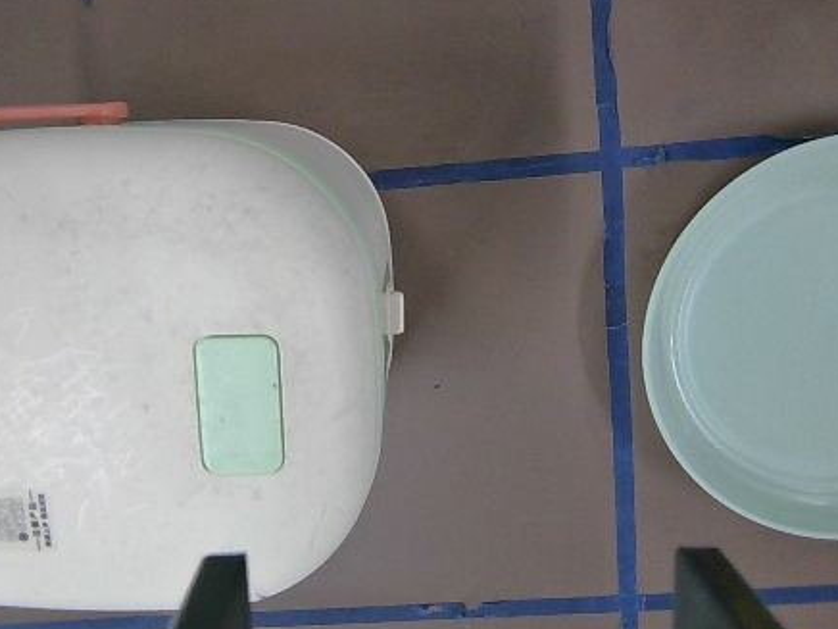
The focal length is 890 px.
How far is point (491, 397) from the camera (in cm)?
46.0
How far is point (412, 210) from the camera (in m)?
0.443
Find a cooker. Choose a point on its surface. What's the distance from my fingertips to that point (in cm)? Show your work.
Where the fingertips would meet: at (459, 592), depth ≈ 16.0 cm
Cooker: at (93, 360), depth ≈ 27.2 cm
Ahead = object depth - fingertip depth = 27.2 - 16.0 = 11.2 cm
Right of the fingertips ≈ -10.5 cm
Down from the fingertips ≈ -2.8 cm
Total distance = sqrt(ahead^2 + right^2 + down^2) = sqrt(11.2^2 + (-10.5)^2 + (-2.8)^2) = 15.6 cm
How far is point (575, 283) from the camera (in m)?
0.445
